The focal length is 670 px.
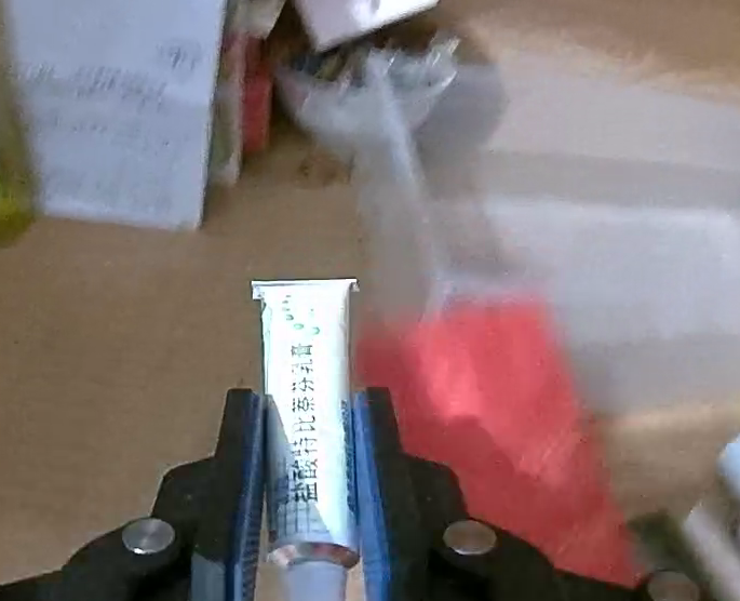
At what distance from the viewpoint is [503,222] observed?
1.142ft

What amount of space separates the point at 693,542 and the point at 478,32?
33.9 cm

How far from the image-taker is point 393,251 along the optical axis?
253 mm

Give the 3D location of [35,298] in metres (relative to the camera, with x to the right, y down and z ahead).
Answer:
(-0.145, 0.001, 0.263)

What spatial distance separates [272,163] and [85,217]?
0.11 m

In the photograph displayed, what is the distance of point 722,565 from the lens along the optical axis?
187 millimetres

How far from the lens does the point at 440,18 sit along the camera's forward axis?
1.322ft

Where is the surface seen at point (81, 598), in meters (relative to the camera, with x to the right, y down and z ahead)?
(-0.031, 0.033, 0.063)

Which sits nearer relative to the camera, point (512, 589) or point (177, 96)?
point (512, 589)

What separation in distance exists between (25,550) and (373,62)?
0.818 feet

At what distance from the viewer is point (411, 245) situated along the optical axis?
21.9 cm

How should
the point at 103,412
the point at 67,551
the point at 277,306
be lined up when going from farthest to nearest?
1. the point at 103,412
2. the point at 67,551
3. the point at 277,306

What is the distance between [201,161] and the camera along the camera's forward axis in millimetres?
288

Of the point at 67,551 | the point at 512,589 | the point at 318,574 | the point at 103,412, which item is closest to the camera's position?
the point at 512,589

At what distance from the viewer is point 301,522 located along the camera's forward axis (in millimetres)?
101

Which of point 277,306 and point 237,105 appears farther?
point 237,105

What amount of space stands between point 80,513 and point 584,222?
294 millimetres

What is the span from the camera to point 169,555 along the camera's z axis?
7.3cm

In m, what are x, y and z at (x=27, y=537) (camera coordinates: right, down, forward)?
(-0.109, 0.080, 0.186)

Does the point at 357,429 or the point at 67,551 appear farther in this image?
the point at 67,551

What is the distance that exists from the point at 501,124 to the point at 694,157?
5.11 inches

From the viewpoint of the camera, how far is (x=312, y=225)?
328 mm

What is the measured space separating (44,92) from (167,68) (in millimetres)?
64
